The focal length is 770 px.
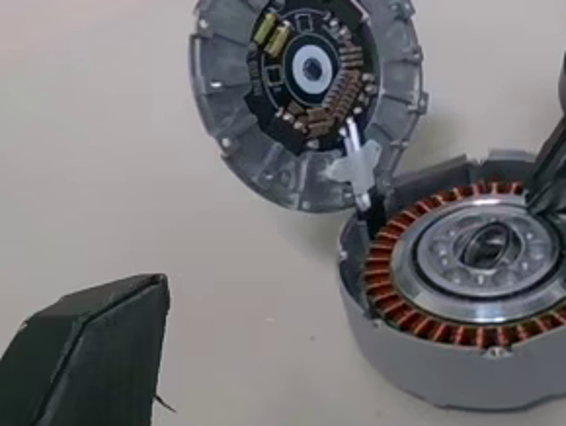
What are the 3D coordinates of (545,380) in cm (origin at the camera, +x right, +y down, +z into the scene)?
(6.2, 3.9, 17.9)

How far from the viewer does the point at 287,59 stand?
8.47 inches

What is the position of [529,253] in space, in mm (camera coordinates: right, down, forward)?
(64, 11, 197)

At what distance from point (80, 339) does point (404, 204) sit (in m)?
0.158

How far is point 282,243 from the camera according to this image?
25.6cm

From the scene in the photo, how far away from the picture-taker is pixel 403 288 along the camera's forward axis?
0.197m

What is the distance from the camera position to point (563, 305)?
183 millimetres

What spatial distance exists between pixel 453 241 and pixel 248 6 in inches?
3.25

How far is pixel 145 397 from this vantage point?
0.314 feet

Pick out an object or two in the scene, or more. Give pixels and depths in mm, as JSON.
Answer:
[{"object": "housing", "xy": [494, 339], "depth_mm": 180}]

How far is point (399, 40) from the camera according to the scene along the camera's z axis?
224 mm

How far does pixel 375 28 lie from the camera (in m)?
0.221

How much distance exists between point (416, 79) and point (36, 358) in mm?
171

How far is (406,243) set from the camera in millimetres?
210

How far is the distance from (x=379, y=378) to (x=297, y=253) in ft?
0.196
